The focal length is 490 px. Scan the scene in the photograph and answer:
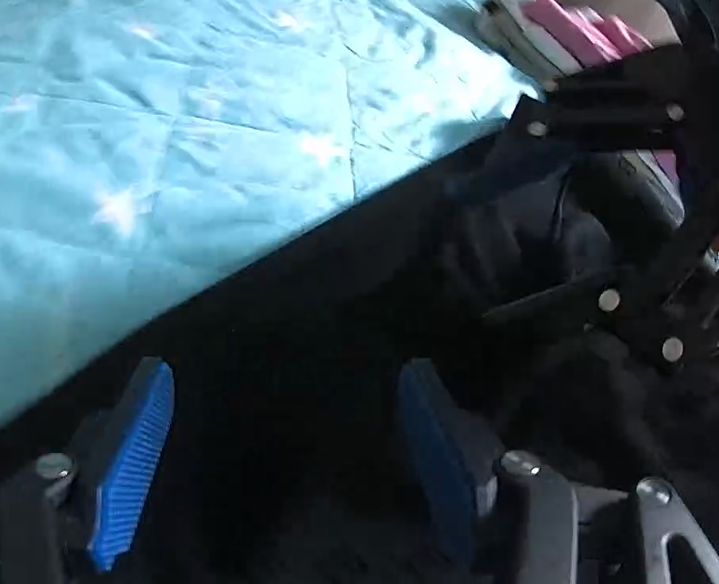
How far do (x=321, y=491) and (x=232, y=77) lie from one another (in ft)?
0.771

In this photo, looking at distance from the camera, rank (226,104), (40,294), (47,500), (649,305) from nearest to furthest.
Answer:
(47,500) < (649,305) < (40,294) < (226,104)

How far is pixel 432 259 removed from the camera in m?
0.213

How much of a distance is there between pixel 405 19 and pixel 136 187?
283 millimetres

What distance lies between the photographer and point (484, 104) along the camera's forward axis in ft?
1.102

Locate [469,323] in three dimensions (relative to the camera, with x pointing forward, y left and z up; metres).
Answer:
(0.200, -0.046, -0.013)

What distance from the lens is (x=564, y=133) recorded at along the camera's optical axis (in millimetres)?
165

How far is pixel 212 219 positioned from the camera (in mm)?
214

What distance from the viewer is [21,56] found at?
23.4 centimetres

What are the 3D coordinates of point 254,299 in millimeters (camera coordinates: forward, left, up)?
(179, 39, -3)

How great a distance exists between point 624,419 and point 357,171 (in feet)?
0.600

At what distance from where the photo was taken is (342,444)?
0.528 ft

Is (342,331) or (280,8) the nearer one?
(342,331)

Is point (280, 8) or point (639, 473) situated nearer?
point (639, 473)

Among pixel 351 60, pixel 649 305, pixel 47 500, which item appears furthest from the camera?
pixel 351 60

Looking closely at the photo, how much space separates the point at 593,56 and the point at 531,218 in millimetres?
292

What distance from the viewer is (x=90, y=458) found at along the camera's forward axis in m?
0.075

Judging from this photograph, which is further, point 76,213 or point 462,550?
point 76,213

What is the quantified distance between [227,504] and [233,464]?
0.014 meters

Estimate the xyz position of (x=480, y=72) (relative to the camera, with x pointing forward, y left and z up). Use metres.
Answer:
(0.358, -0.102, 0.172)

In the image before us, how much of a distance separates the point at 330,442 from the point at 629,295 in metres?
0.106

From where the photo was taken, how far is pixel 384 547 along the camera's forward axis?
147mm

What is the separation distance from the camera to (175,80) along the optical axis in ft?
0.830
